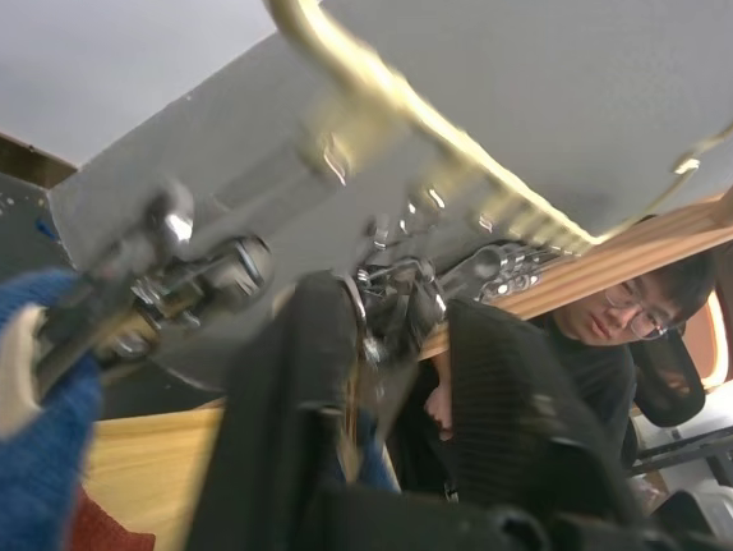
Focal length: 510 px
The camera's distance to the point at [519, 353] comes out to 78 millimeters.
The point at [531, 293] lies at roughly 487 millimeters from the camera.
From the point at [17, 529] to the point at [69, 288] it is 50 millimeters.
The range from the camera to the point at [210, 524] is 55 millimeters.
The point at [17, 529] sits 98 millimeters from the camera.
